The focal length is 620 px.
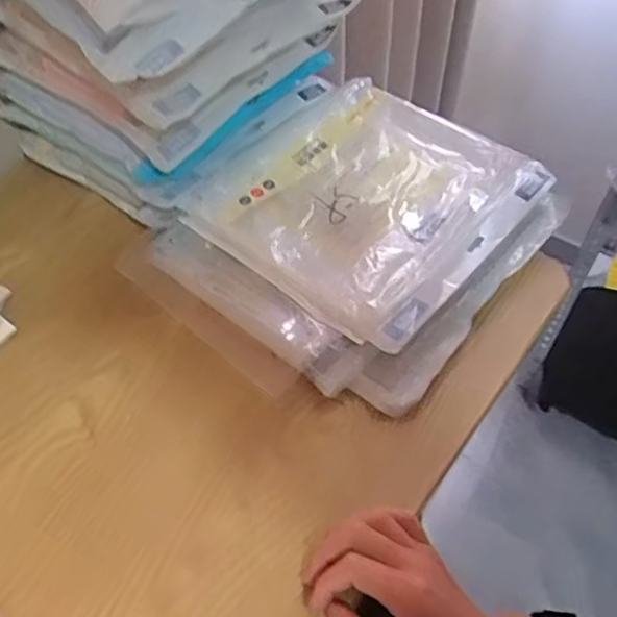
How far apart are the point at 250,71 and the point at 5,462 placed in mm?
418

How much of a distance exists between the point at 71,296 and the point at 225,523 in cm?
27.0

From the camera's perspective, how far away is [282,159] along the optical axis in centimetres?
64.5

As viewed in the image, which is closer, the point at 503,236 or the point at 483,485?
the point at 503,236

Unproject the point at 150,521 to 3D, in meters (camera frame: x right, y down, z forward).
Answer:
(-0.117, 0.158, 0.461)

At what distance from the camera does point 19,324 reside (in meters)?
0.578

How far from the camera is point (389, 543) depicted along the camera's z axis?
1.392ft

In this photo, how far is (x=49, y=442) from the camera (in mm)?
506

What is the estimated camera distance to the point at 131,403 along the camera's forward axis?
0.522m

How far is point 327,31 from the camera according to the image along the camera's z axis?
717mm

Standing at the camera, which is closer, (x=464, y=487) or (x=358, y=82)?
(x=358, y=82)

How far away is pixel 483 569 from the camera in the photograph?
130.2 centimetres

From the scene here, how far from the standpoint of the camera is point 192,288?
1.893 ft

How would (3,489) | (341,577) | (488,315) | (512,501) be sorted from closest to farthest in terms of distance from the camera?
(341,577)
(3,489)
(488,315)
(512,501)

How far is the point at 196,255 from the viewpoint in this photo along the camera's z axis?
59.0 centimetres

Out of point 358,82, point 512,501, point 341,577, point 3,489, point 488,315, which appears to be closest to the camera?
point 341,577

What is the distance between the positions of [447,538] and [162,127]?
1086 millimetres

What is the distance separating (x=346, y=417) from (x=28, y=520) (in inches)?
10.06

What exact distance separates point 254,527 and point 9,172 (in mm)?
521

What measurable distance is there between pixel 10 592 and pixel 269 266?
12.75 inches

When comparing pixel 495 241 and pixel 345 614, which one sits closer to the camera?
pixel 345 614

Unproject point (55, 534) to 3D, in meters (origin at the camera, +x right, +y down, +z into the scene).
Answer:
(-0.186, 0.166, 0.459)

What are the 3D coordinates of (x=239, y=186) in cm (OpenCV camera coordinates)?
(-7.1, -12.6, 64.3)
